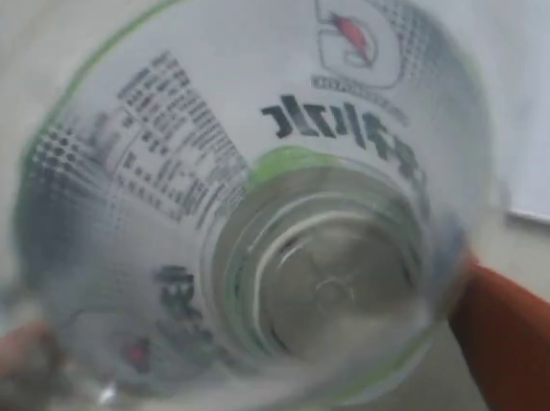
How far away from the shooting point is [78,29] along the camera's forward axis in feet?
0.960

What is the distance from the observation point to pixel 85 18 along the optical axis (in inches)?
11.55

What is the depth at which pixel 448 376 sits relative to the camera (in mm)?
176

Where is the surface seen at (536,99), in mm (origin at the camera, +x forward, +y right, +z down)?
(207, 115, -47)

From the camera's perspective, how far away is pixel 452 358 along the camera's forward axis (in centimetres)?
17.8

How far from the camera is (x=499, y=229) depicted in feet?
0.628

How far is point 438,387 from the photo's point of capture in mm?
176

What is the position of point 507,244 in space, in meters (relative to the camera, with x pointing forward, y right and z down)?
(0.188, 0.092, 0.015)

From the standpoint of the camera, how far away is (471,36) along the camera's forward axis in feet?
0.736

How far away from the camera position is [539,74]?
210mm

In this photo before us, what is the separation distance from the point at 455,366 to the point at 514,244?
0.053 metres

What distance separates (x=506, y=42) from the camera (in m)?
0.219

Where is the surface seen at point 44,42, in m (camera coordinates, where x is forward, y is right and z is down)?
(0.296, -0.144, -0.102)
